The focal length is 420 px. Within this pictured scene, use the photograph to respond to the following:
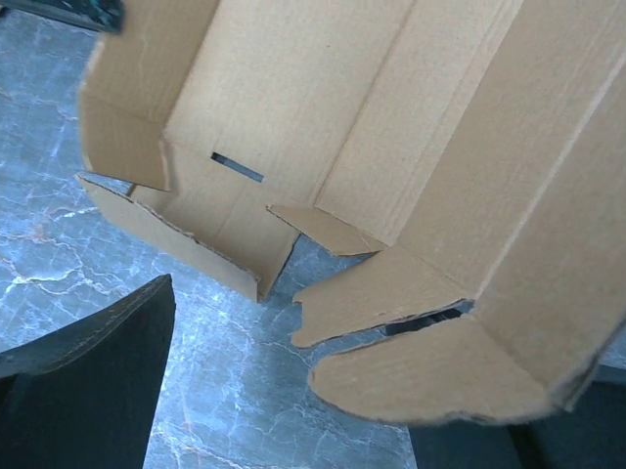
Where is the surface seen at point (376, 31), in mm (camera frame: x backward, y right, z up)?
(-203, 30, 96)

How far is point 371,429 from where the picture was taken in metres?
0.188

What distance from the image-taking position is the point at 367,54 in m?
0.204

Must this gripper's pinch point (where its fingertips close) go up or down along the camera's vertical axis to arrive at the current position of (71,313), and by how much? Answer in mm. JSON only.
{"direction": "down", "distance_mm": 24}

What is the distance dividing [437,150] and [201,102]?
12.1 centimetres

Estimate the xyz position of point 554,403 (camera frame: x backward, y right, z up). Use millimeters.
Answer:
(-59, 32, -23)

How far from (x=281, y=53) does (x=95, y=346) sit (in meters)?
0.173

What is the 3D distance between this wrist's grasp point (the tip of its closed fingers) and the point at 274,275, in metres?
0.060

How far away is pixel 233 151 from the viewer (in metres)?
0.217

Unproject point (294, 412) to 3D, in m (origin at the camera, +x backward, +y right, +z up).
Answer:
(-0.192, -0.008, -0.081)

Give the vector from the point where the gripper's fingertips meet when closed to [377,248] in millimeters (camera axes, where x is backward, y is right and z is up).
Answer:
(-34, 39, 11)

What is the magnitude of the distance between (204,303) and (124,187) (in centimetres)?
8.1

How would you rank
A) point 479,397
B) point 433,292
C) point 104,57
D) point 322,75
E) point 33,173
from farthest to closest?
point 33,173 > point 322,75 > point 104,57 > point 433,292 > point 479,397

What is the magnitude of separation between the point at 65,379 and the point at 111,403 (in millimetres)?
23

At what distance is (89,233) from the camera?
0.223 m

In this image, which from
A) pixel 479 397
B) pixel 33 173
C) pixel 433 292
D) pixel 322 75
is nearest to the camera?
pixel 479 397

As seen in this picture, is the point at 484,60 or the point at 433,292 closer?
the point at 433,292

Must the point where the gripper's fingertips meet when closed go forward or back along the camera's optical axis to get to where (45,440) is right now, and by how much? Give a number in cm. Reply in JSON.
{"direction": "back", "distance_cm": 8.4}

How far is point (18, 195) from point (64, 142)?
41mm

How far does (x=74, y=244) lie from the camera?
22.2 cm

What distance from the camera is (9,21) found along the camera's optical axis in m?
0.265

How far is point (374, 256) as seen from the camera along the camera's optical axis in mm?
180

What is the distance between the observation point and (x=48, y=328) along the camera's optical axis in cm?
21.2

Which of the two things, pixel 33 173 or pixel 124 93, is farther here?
pixel 33 173

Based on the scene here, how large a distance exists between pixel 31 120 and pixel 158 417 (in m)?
0.191

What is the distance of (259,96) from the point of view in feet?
0.701

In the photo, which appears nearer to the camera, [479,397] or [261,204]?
[479,397]
